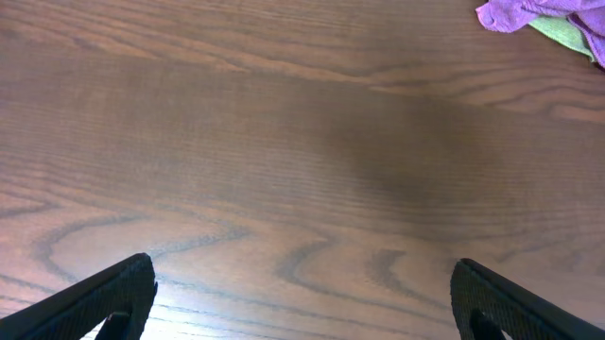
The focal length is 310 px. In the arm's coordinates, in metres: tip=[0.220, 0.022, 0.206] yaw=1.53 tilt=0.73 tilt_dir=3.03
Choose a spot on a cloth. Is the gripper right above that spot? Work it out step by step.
Cloth: at (505, 14)
Spot straight below the gripper: (287, 268)
Error right in the image ≈ 0.265 m
Error up in the image ≈ 0.303 m
Image right, in the arm's axes = (cos(yaw), sin(yaw)) = (cos(1.53), sin(1.53)) = (0.041, 0.999)
Image up, in the arm's axes = (-sin(yaw), cos(yaw)) = (-0.999, 0.041)
Move = error right · image right + error up · image up = 0.265 · (0.041, 0.999) + 0.303 · (-0.999, 0.041) = (-0.292, 0.277) m
New position = tip + move = (0.220, 0.022) + (-0.292, 0.277) = (-0.072, 0.299) m
Distance to move = √((-0.292)² + 0.277²) = 0.402 m
Lined up (within 0.02 m)? 0.402 ≥ 0.02, so no
